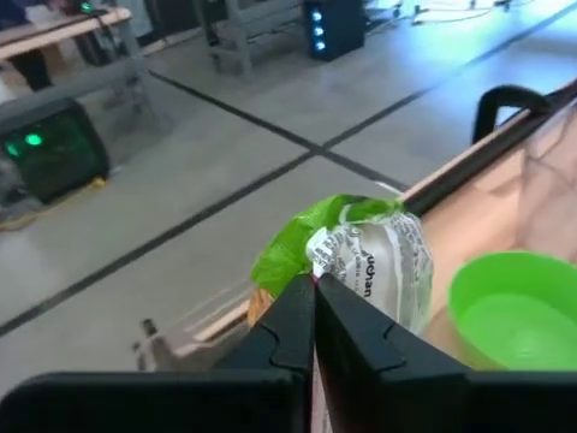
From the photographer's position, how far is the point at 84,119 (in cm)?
244.7

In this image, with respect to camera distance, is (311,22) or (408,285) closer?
(408,285)

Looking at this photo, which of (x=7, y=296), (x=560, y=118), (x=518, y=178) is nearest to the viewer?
(x=518, y=178)

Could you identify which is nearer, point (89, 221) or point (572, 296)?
point (572, 296)

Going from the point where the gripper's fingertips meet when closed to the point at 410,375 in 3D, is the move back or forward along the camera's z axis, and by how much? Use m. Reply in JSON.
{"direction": "back", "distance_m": 0.053}

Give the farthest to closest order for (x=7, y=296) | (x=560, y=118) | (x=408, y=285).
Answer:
(x=7, y=296), (x=560, y=118), (x=408, y=285)

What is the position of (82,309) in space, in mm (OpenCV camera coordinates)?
(-920, 416, 1705)

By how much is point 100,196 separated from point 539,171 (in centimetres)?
248.9

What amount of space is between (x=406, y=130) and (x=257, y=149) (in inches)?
37.29

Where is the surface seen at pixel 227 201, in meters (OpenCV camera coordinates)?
(-0.338, -0.083, 2.157)

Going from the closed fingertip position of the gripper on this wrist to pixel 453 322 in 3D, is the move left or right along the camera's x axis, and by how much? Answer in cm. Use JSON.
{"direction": "right", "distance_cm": 11.7}

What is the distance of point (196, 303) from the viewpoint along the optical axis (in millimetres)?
1613

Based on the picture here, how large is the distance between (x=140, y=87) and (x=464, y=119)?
230.1 centimetres

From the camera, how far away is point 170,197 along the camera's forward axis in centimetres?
230.1

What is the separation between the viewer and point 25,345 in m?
1.599

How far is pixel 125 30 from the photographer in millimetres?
2574

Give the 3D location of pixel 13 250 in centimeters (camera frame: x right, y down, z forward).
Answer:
(-156.3, 19.5, 216.2)

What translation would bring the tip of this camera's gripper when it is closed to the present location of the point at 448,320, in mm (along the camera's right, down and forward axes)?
(135, 73, 239)

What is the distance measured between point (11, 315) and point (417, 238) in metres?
2.146

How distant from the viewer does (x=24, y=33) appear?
2.340 m

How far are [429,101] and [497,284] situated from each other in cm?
257.3

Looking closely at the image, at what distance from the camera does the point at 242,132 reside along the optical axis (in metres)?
2.800

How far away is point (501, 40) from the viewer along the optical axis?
127.42 inches

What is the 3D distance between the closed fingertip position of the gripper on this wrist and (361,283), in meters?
0.018

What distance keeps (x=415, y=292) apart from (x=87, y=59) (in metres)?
3.183

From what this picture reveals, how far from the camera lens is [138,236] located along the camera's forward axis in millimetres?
2055

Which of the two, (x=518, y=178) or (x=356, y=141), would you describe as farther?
(x=356, y=141)
